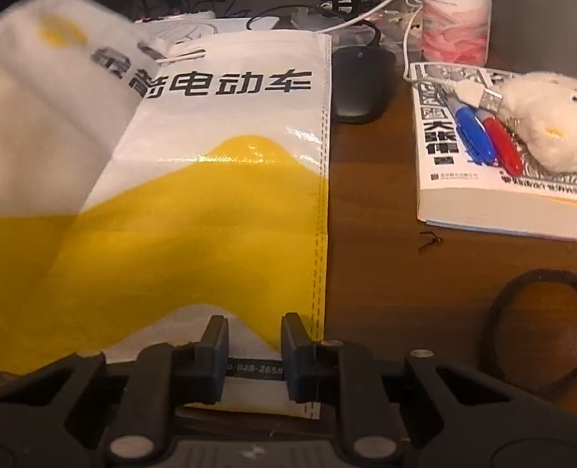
plush toy (x, y):
(558, 126)
black mouse position in the image:
(361, 82)
brown wooden table position in the image:
(397, 259)
camera range to the surface at (182, 327):
17.7 centimetres
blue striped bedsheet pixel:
no blue striped bedsheet in this image
